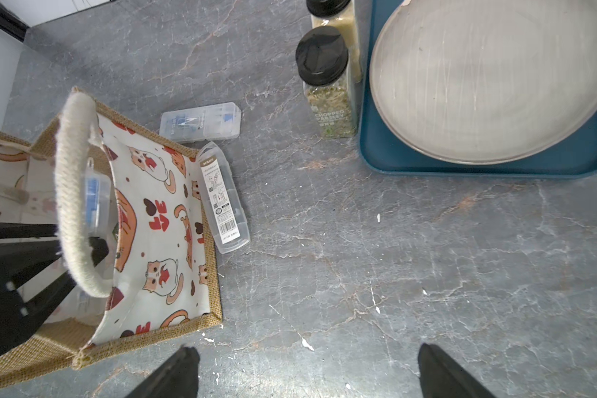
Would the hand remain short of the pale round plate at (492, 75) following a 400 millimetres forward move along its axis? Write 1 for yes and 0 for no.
0
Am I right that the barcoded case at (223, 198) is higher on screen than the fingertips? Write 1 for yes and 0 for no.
1.
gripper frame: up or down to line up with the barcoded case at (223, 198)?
Move down.
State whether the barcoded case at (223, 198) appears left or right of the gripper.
My answer: left.
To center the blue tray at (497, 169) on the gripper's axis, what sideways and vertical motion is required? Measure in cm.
Shift 18.2 centimetres right and 2.1 centimetres up.
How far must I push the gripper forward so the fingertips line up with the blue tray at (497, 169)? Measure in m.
Estimated 0.173 metres.
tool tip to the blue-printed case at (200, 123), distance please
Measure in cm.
Something like 33.2 centimetres.
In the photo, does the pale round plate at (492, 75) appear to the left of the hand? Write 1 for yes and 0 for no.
0
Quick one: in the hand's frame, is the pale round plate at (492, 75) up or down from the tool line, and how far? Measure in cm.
Go 9.7 centimetres up.
